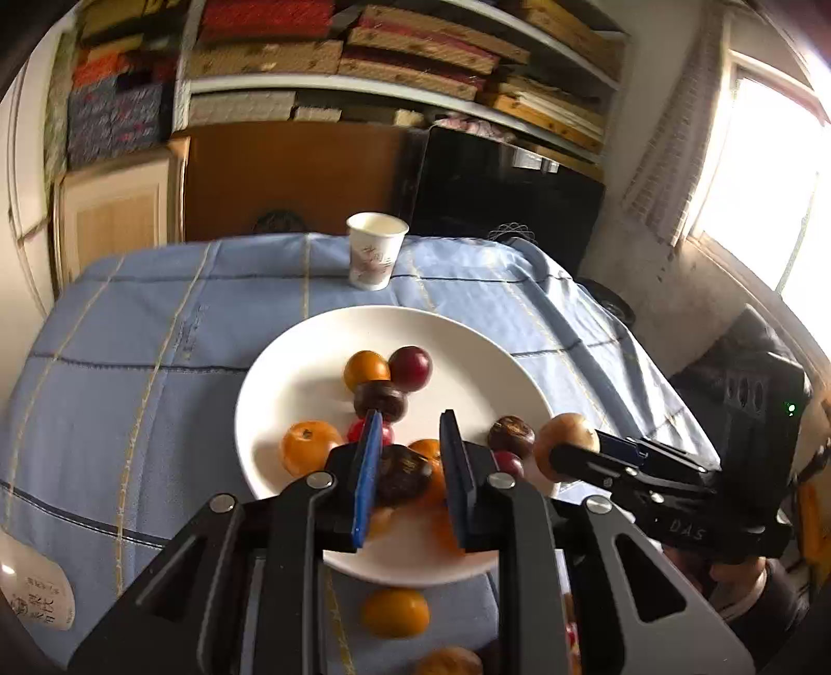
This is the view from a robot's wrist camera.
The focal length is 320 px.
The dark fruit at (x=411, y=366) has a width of 36 mm.
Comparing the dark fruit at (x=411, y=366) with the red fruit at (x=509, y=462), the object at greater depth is the dark fruit.
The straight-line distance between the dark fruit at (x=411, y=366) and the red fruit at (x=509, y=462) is 111 mm.
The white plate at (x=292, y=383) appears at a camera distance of 250 mm.
